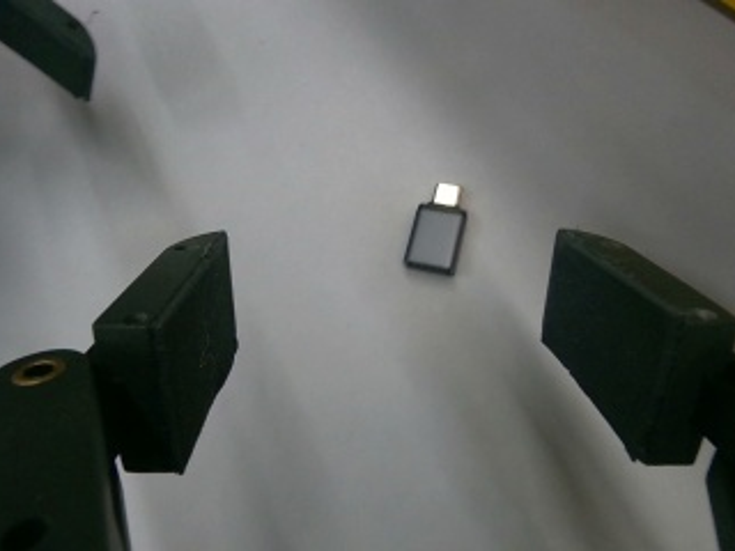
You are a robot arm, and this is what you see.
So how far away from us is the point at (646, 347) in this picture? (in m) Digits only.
0.076
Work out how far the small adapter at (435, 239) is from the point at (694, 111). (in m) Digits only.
0.083
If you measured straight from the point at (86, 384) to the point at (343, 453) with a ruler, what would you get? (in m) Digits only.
0.084
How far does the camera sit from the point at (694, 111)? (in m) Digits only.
0.145
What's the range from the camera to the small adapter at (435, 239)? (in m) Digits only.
0.144
